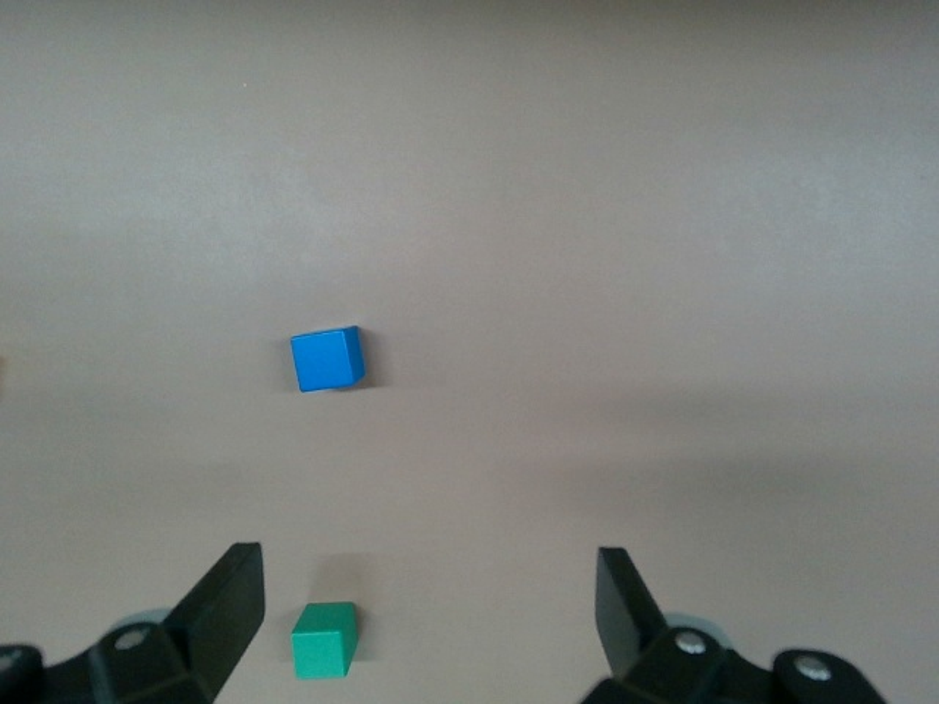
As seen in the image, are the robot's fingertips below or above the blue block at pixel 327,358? The robot's fingertips appear below the blue block at pixel 327,358 in the image.
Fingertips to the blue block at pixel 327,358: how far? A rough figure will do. Measured at the fingertips, my distance to the blue block at pixel 327,358 is 36 centimeters.
